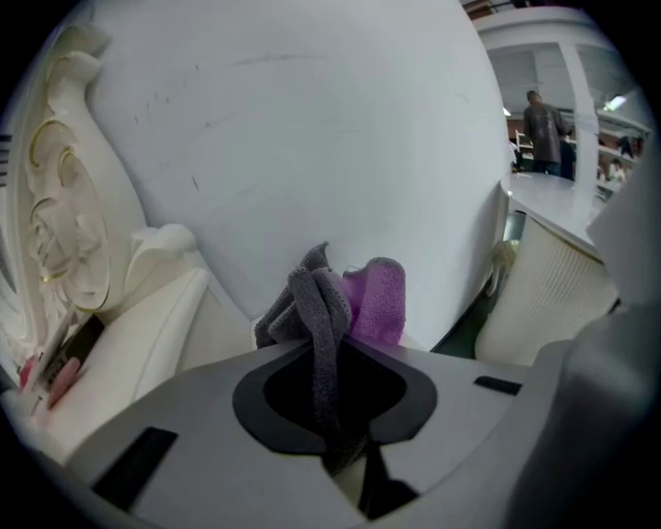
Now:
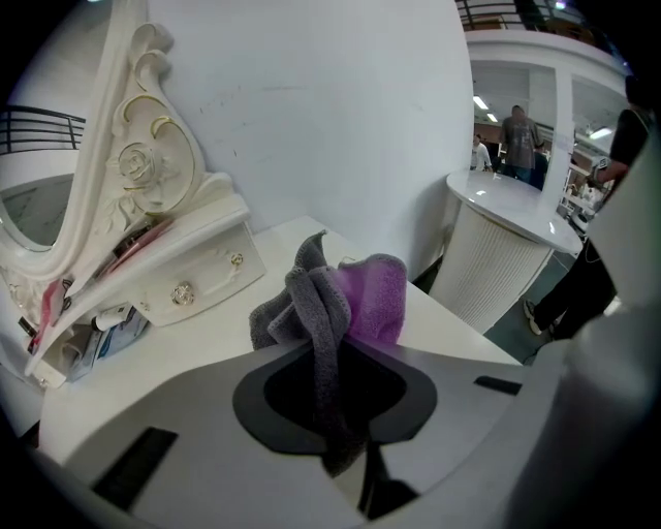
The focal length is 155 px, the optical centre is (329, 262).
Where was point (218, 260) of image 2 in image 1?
out of view
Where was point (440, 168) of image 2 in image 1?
[492, 177]
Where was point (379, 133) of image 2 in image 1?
[436, 133]
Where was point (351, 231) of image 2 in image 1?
[406, 284]
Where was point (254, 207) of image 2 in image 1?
[246, 278]
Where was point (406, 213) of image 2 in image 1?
[466, 241]
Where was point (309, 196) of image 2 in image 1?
[344, 245]
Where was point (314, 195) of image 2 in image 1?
[353, 242]
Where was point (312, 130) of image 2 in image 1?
[340, 124]
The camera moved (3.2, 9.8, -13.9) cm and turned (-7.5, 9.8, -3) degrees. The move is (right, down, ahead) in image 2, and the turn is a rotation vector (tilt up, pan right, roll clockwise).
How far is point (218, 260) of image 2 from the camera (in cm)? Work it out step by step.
In image 1: out of view, so can't triangulate
Depth by eye ≈ 14.2 cm
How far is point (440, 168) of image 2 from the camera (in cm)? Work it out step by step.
In image 1: (492, 177)
Lens distortion: too large to triangulate
Depth by eye ≈ 55.0 cm
